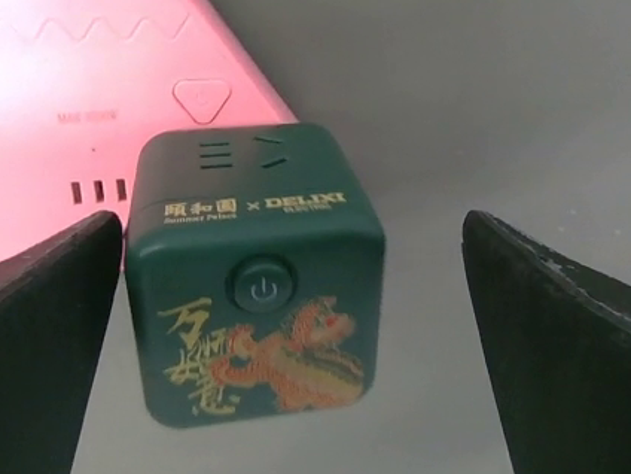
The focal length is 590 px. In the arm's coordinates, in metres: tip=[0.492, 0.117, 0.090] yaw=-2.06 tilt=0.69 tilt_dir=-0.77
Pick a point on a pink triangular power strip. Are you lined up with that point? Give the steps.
Pink triangular power strip: at (76, 45)
Spot straight below the gripper: (291, 230)
Error right in the image: about -0.052 m
Error up in the image: about 0.045 m
Image right, in the arm's axes = (cos(yaw), sin(yaw)) = (cos(-2.06), sin(-2.06)) = (-0.470, -0.883)
Image up, in the arm's axes = (-sin(yaw), cos(yaw)) = (0.883, -0.470)
Move = error right * image right + error up * image up = -0.052 * (-0.470, -0.883) + 0.045 * (0.883, -0.470) = (0.064, 0.025) m
New position = tip + move = (0.492, 0.117) + (0.064, 0.025) = (0.556, 0.142) m
Length of the move = sqrt(0.064^2 + 0.025^2) = 0.069 m
Lined up (within 0.02 m)? 0.069 >= 0.02, so no
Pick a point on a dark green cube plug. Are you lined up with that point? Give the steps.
Dark green cube plug: at (255, 254)
Spot straight below the gripper: (291, 230)
Error right in the image: about -0.014 m
Error up in the image: about 0.004 m
Image right, in the arm's axes = (cos(yaw), sin(yaw)) = (cos(-2.06), sin(-2.06)) = (-0.470, -0.883)
Image up, in the arm's axes = (-sin(yaw), cos(yaw)) = (0.883, -0.470)
Move = error right * image right + error up * image up = -0.014 * (-0.470, -0.883) + 0.004 * (0.883, -0.470) = (0.010, 0.010) m
New position = tip + move = (0.492, 0.117) + (0.010, 0.010) = (0.502, 0.127) m
Length of the move = sqrt(0.010^2 + 0.010^2) = 0.014 m
Lined up (within 0.02 m)? 0.014 < 0.02, so yes
